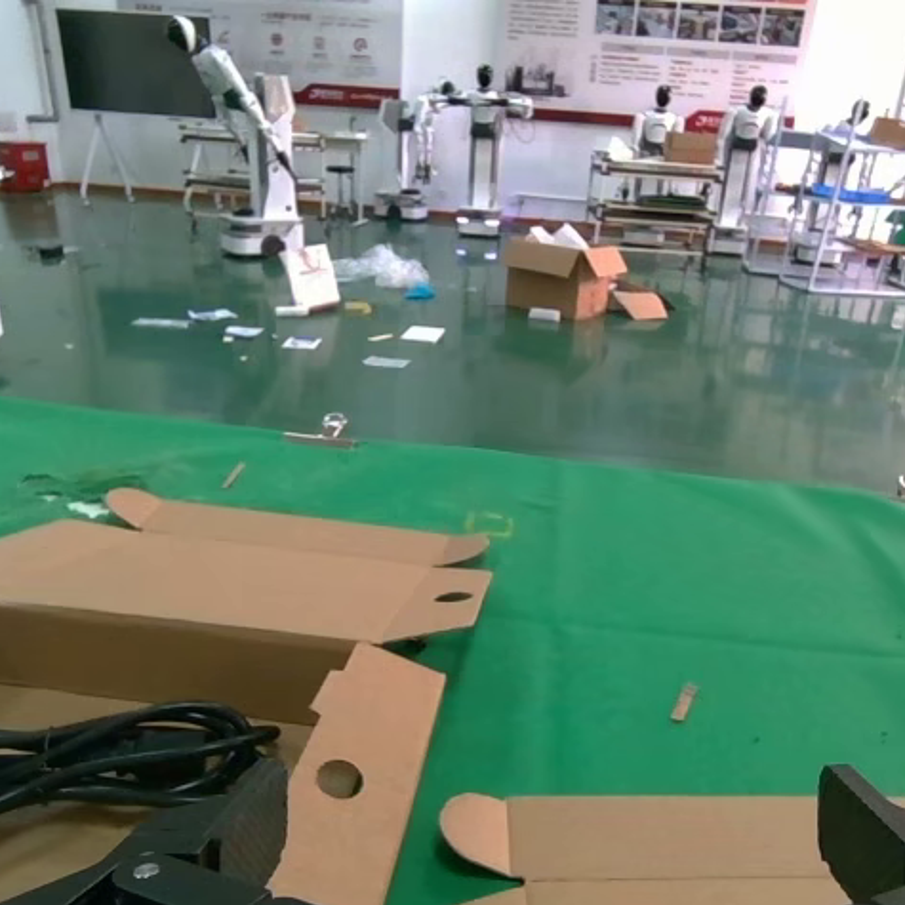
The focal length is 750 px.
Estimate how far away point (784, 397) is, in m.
3.380
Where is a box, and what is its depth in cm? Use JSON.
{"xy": [557, 277], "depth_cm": 418.3}
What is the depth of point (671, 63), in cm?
561.2
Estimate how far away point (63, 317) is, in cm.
374.0
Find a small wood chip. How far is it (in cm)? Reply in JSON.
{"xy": [688, 694], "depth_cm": 45.7}
